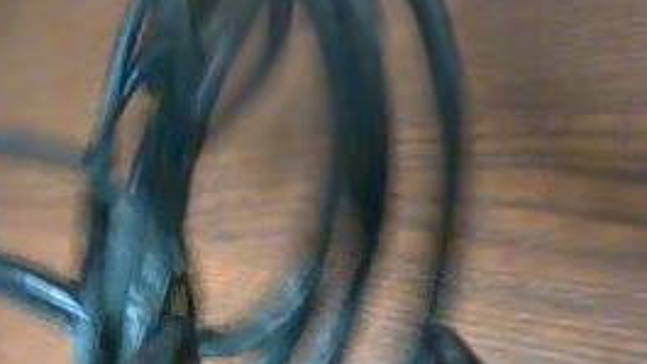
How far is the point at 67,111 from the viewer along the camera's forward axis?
0.456m

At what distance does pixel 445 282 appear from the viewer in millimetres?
238

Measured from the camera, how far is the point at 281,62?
1.033 feet

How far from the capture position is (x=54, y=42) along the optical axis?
1.622ft

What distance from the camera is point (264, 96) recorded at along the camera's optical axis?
0.319 m

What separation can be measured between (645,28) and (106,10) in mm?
326

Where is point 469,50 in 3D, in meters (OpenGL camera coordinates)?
(0.046, 0.041, -0.246)

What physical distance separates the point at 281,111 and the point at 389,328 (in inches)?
3.92

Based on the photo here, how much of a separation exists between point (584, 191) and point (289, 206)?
11.8 cm

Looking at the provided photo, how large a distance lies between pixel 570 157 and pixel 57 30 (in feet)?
1.243

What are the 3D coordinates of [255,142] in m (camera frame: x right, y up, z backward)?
(-0.027, 0.016, -0.318)

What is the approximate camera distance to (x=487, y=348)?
0.734ft

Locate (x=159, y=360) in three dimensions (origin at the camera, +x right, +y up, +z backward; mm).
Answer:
(-17, -18, -83)

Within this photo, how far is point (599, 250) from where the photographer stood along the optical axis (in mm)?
204

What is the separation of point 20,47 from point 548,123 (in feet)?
1.393

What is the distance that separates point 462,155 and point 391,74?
45 millimetres

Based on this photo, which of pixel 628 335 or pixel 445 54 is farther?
pixel 445 54

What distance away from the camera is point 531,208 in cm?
22.1

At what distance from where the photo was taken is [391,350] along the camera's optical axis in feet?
0.814
